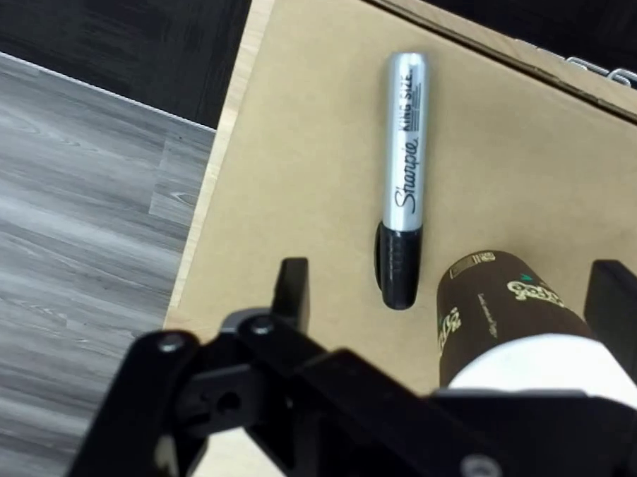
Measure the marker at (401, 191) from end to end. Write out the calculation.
True span ≈ 13.7 cm
Opposite edges: (395, 308), (409, 53)
Span in the image = √((409 − 395)² + (308 − 53)²) = 255 px
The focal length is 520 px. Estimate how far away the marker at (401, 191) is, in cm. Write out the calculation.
Depth = focal length × true span ÷ span in the image = 520 × 13.7 ÷ 255 = 27.9 cm
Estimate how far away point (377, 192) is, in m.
0.288
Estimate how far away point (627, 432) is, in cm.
8.6
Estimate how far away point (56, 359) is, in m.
1.471
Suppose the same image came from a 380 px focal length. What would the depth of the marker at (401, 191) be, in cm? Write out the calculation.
Depth = focal length × true span ÷ span in the image = 380 × 13.7 ÷ 255 = 20.4 cm
